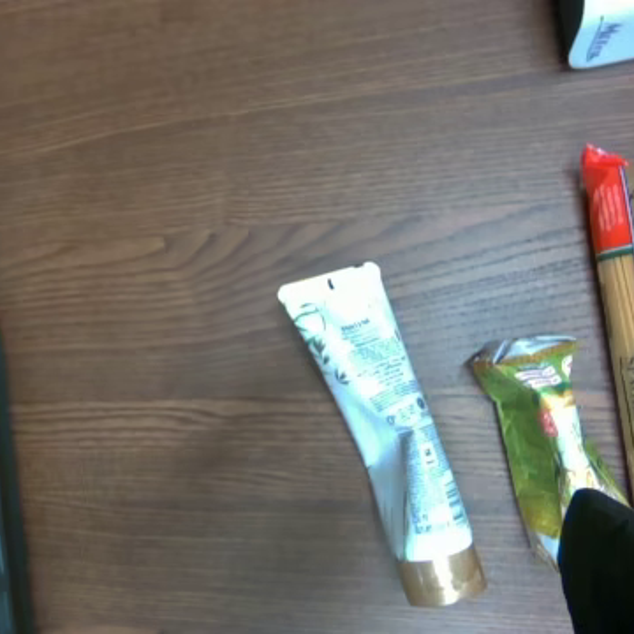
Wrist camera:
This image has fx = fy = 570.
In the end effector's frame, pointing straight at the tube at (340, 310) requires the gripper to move down.
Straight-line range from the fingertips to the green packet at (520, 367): 10.8 inches.
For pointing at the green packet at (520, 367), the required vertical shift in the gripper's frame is down.
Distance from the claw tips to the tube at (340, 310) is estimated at 11.2 inches.
